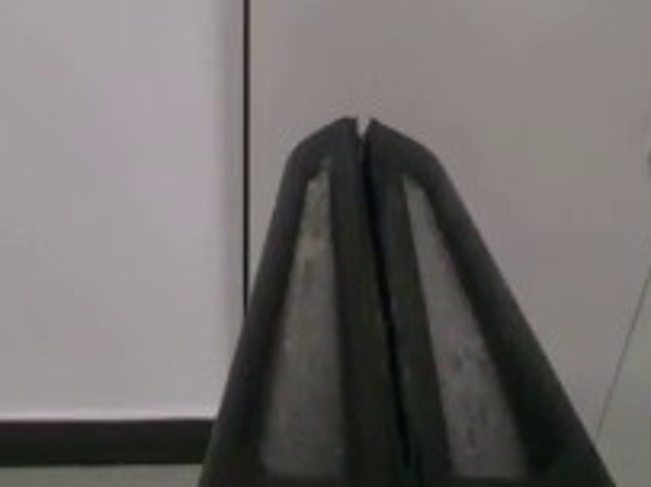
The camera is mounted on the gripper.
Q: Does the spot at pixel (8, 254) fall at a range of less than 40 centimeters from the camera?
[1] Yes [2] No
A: [2]
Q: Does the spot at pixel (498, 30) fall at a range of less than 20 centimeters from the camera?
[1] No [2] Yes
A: [1]
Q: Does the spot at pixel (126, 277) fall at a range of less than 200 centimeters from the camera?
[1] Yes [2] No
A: [1]
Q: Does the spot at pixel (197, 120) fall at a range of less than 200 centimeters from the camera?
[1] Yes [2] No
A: [1]
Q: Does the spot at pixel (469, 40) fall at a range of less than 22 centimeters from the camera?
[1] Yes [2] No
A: [2]
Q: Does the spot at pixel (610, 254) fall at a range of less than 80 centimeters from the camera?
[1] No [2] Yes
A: [2]
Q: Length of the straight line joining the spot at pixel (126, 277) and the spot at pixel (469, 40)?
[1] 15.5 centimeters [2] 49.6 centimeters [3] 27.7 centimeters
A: [2]
